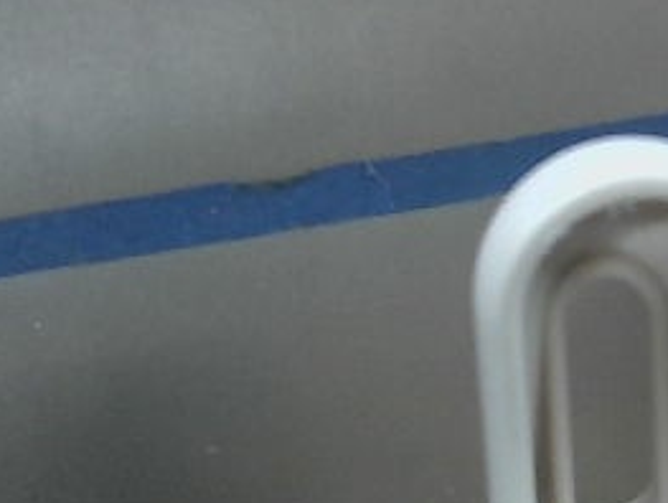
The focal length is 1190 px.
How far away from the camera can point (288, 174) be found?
215 millimetres

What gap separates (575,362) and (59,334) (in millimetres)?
91

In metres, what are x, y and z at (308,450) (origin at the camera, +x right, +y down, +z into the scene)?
(-0.005, 0.036, 0.217)

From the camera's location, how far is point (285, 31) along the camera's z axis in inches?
8.45

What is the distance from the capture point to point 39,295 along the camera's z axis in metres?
0.220

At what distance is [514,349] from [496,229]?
0.044 ft

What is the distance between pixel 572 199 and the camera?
0.121 metres

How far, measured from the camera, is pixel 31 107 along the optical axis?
0.717 feet

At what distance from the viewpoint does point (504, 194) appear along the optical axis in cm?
21.3

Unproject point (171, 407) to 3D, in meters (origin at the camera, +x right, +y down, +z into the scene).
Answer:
(-0.029, 0.028, 0.218)

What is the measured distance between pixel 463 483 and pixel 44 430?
0.246ft

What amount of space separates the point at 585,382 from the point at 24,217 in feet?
0.337

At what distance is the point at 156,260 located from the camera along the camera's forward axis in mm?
218

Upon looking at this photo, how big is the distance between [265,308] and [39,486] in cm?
5.1

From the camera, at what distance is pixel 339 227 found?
0.215 meters

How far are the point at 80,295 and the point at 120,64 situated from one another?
0.134 ft

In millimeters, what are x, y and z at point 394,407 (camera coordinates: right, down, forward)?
(11, 28, 215)

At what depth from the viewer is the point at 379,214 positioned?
214 millimetres
